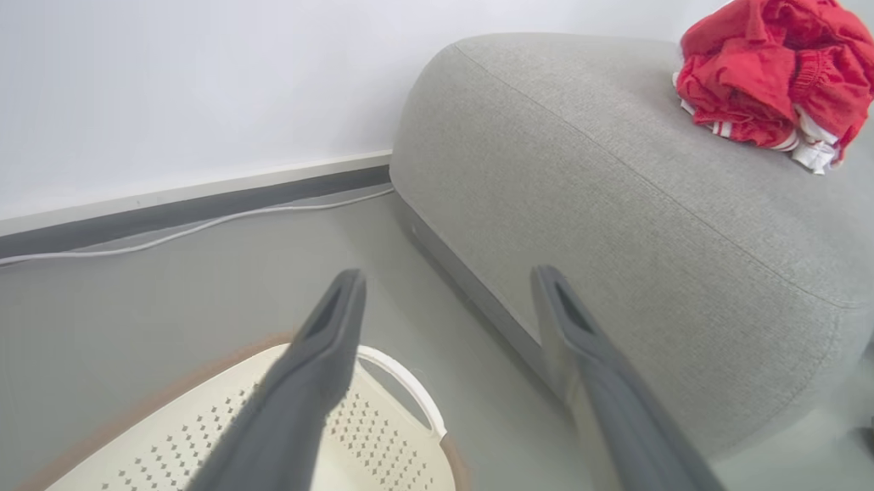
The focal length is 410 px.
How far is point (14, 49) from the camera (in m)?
0.38
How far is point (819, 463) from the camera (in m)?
0.61
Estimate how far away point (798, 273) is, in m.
0.33
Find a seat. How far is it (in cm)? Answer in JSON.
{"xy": [592, 163], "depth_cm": 40.5}
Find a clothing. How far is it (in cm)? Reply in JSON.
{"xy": [770, 69], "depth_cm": 38.0}
